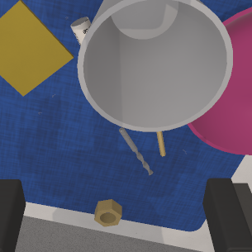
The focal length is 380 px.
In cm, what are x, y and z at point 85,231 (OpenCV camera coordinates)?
(-19.0, 49.1, 173.7)

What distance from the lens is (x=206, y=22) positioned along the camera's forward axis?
20.5 cm

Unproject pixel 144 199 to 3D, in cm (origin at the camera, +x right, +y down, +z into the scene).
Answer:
(1.8, 7.7, 39.4)

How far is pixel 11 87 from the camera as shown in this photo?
312mm

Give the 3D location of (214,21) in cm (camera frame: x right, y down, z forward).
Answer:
(4.1, -4.9, 17.8)

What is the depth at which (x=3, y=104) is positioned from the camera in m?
0.321

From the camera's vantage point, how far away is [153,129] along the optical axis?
8.45 inches

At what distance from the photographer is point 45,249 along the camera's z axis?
1812 millimetres

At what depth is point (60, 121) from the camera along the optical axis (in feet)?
1.091

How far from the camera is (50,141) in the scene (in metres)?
0.346

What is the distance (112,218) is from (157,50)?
202mm

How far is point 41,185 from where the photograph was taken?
38.0 centimetres

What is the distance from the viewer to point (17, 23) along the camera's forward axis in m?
0.276
